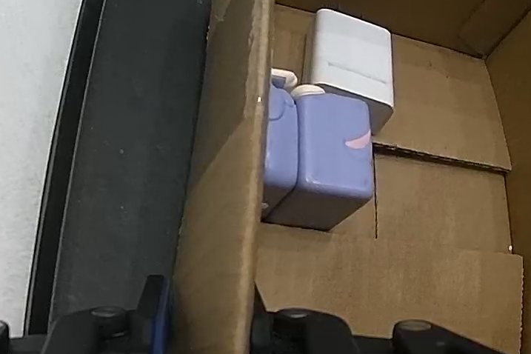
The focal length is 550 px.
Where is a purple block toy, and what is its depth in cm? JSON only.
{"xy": [332, 188], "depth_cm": 17.3}
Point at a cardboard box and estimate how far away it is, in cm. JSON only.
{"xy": [522, 222], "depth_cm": 21.6}
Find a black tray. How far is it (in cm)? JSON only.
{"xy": [115, 188], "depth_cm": 20.6}
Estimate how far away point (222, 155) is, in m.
0.134
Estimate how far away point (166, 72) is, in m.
0.233
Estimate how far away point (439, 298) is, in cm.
19.6
